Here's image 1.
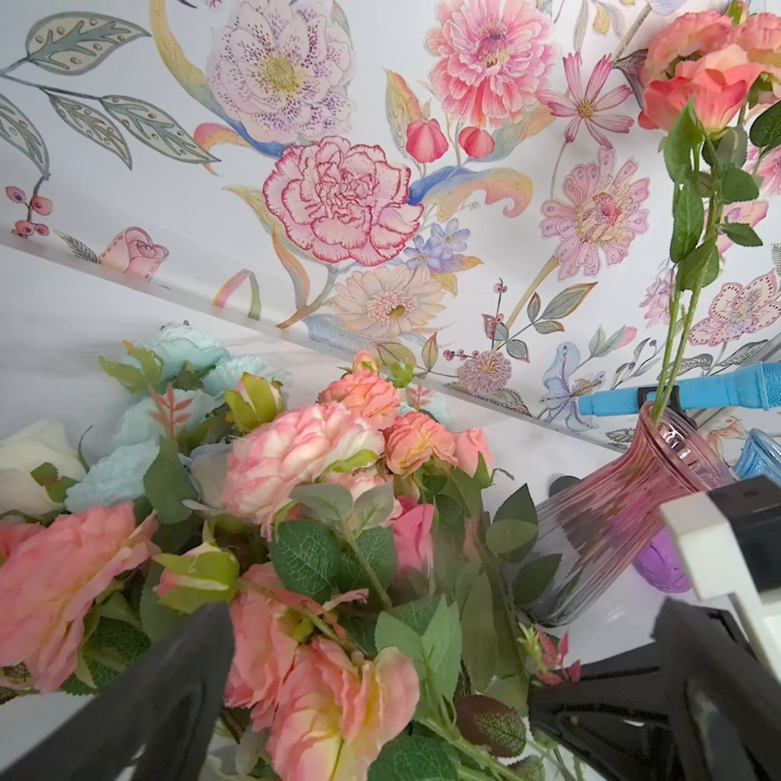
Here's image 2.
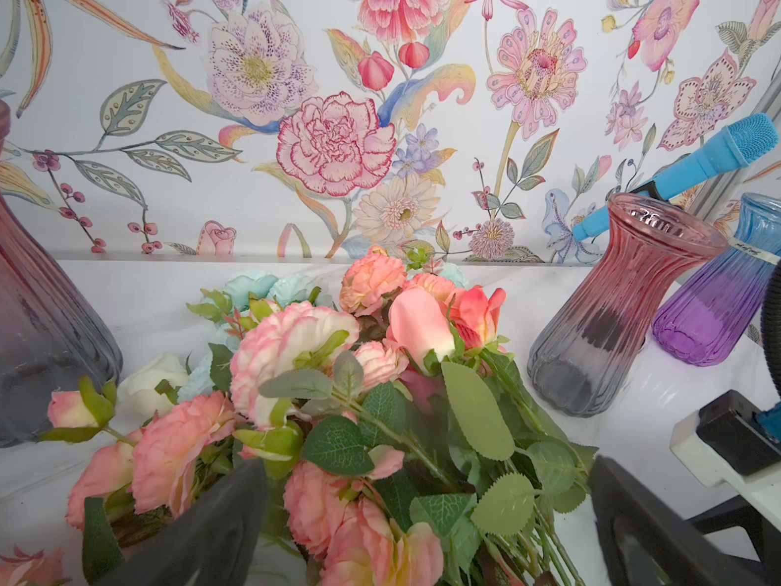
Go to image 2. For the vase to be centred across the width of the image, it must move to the right.
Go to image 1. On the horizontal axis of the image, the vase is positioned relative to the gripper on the right.
